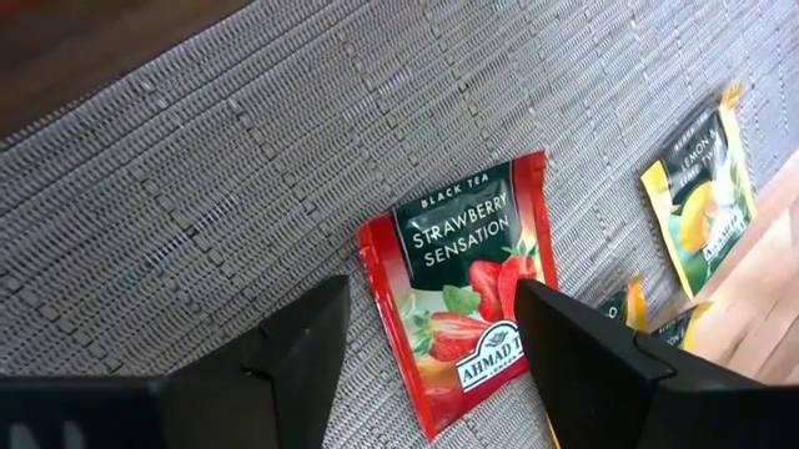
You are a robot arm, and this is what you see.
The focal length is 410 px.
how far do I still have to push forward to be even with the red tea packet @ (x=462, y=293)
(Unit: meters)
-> 0.012 m.
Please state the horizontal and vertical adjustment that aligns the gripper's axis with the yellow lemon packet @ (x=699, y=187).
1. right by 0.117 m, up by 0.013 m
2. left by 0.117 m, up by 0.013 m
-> 1
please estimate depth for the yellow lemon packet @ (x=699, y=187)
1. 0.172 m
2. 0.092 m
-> 1
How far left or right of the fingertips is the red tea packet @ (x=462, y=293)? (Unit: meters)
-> Right by 0.008 m.
